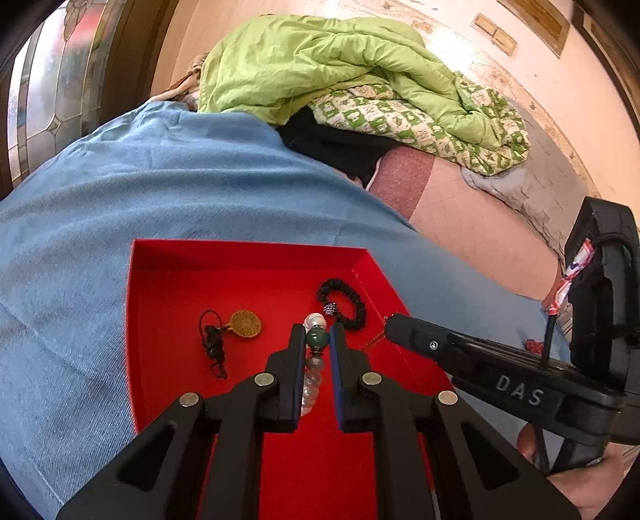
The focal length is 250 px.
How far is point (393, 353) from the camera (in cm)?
22.8
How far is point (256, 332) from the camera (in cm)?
17.7
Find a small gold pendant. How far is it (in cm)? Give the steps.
Pixel: (245, 324)
Edges: (231, 316), (260, 331)
Size in pixels = sqrt((260 - 231)**2 + (331 - 316)**2) = 33 px
True size ~ 2.5 cm
Distance from the camera = focal length * true size / size in pixels = 250 * 2.5 / 33 = 18.9 cm
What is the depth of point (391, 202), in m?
0.52
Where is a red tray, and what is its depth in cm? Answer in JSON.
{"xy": [319, 473], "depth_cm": 12.0}
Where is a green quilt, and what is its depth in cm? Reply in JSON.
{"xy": [276, 64], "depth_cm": 36.3}
